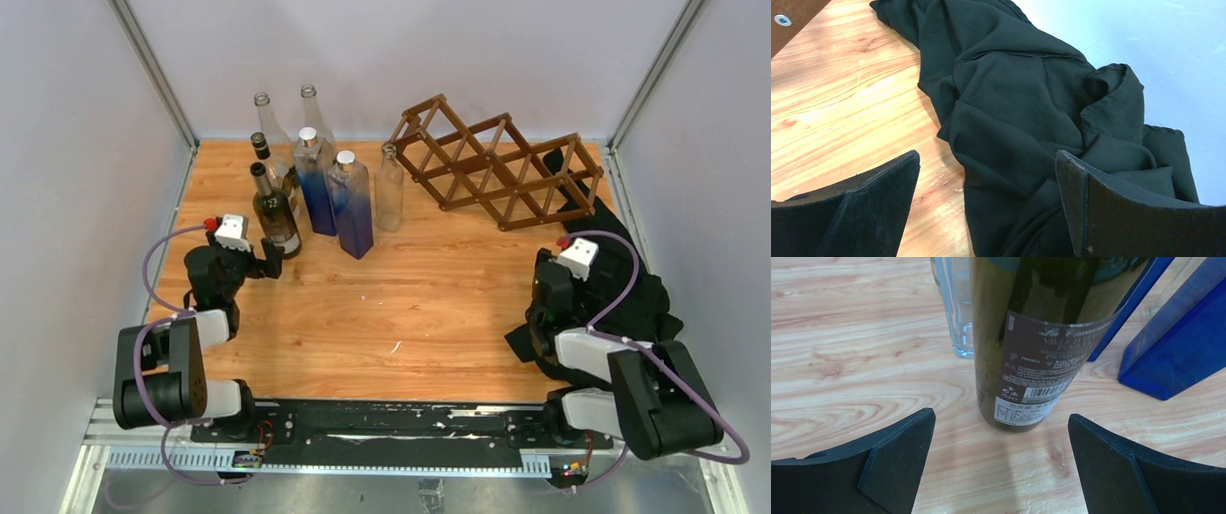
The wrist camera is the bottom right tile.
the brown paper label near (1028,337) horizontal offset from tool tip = 12 millimeters right
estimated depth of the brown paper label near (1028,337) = 99 millimeters
